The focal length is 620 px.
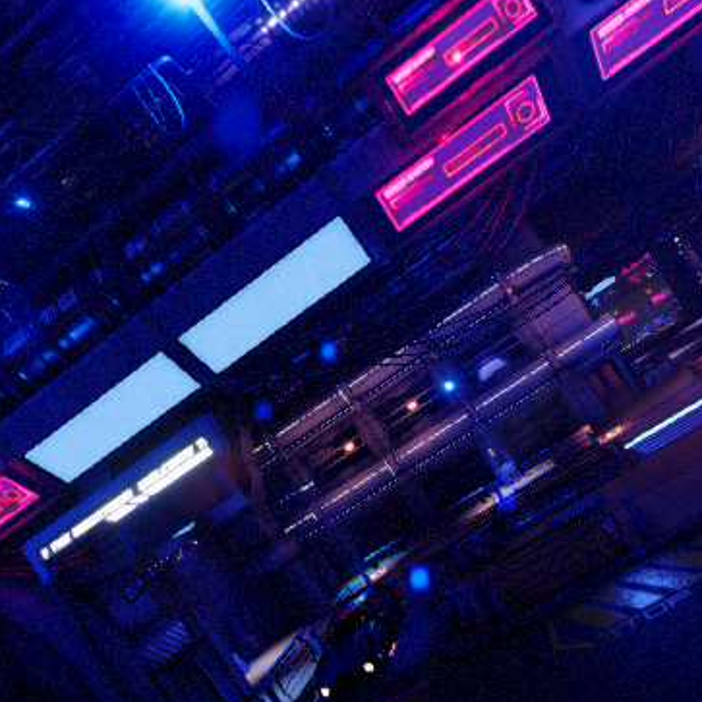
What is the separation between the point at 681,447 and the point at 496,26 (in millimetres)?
12712

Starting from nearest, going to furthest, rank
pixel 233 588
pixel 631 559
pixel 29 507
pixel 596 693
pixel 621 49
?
1. pixel 596 693
2. pixel 631 559
3. pixel 621 49
4. pixel 29 507
5. pixel 233 588

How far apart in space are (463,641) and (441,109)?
37.2ft

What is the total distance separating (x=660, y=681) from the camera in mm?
7896

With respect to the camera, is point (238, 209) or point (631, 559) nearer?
point (631, 559)

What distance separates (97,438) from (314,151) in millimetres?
8455

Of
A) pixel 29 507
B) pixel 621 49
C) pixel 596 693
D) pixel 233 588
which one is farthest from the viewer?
pixel 233 588

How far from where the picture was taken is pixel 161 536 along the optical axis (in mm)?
12475

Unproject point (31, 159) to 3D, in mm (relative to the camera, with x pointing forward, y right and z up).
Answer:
(29902, -14251, 8202)

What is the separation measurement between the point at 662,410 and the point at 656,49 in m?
16.3

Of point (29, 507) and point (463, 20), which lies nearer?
point (463, 20)

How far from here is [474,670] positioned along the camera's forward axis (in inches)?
470

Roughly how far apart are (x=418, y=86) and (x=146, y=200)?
21.0 feet

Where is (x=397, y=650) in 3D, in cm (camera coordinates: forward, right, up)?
(1628, 131, -850)

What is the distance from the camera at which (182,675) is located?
18140mm

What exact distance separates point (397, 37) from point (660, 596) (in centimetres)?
1197

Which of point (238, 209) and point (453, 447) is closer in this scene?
point (238, 209)

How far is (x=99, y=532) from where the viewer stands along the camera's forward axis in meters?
19.1

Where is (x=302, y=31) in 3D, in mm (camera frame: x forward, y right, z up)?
(13803, -951, 6277)

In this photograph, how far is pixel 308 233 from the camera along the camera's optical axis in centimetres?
1369

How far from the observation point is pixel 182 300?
14234mm

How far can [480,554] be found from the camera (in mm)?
19003

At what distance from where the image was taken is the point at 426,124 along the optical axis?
1295 cm
